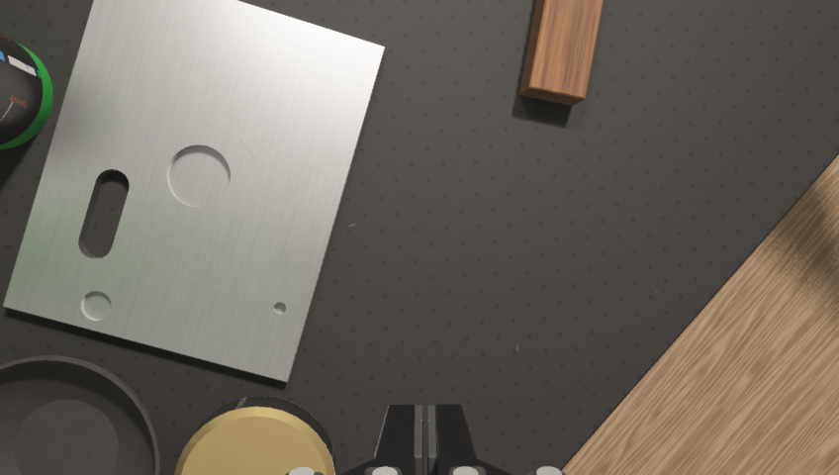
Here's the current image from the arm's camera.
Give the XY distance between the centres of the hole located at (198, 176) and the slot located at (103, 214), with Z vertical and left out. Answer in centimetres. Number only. 5.4
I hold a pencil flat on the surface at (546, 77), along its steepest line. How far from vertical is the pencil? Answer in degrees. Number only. 90
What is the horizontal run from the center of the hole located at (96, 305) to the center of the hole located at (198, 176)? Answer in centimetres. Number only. 8.9
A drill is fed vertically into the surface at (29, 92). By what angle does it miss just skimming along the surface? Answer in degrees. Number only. 0
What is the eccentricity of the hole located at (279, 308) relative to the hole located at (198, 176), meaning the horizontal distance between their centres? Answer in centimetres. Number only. 8.5
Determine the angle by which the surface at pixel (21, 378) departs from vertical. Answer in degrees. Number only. 45
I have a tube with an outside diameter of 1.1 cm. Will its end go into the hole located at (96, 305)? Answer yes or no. yes
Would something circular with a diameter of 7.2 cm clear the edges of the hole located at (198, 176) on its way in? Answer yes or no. no
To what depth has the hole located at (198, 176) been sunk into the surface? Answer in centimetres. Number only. 0.7
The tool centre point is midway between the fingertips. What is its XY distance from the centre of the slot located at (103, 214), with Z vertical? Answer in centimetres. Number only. 15.5
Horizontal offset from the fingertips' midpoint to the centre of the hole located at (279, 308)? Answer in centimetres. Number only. 5.2
